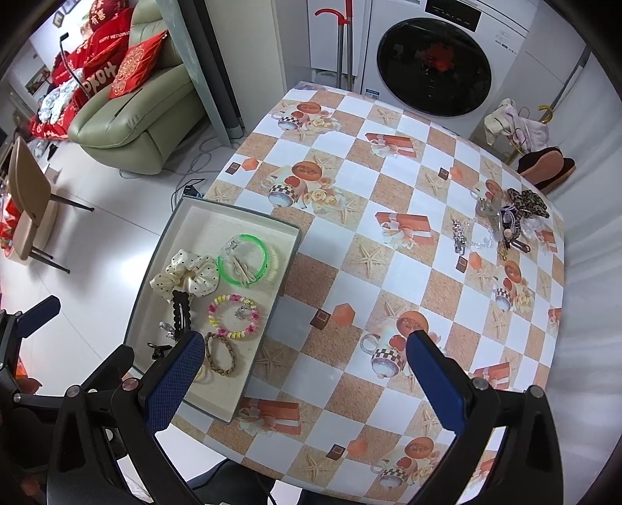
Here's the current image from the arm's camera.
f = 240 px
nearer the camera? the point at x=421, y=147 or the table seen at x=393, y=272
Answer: table seen at x=393, y=272
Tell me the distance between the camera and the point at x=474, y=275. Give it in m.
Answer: 0.330
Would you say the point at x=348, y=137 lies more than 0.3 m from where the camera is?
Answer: Yes.
